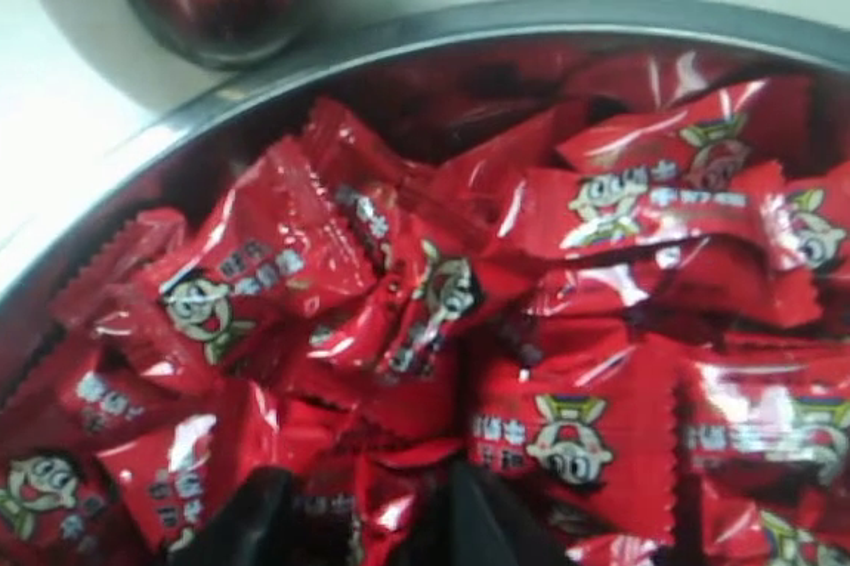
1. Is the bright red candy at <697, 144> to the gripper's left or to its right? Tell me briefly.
Pretty sure it's right.
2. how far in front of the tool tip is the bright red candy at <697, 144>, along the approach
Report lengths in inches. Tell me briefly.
Around 1.0 inches forward.
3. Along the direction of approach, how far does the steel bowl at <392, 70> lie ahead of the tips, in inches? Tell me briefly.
Approximately 1.7 inches.
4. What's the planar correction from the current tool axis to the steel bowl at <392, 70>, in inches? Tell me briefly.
It's 0.2 inches right and 2.7 inches up.
